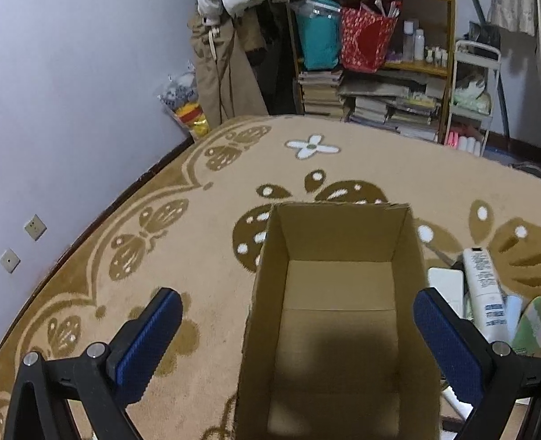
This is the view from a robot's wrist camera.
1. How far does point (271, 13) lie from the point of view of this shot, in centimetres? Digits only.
104.1
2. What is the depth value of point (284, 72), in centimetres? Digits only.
121.5
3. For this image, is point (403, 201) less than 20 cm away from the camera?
No
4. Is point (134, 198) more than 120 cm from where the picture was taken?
No
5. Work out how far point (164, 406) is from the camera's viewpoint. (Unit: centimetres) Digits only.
25.1
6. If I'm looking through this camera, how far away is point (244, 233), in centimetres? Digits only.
40.8
